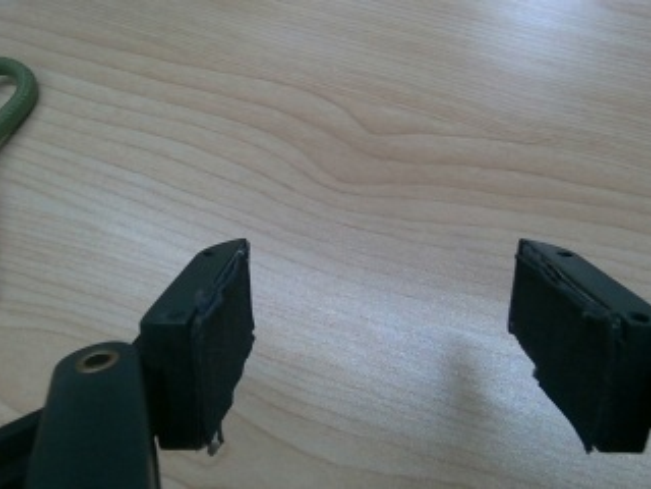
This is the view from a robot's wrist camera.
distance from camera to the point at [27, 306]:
146 millimetres
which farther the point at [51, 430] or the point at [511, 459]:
The point at [511, 459]
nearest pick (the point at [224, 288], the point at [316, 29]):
The point at [224, 288]
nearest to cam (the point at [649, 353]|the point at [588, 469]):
The point at [649, 353]
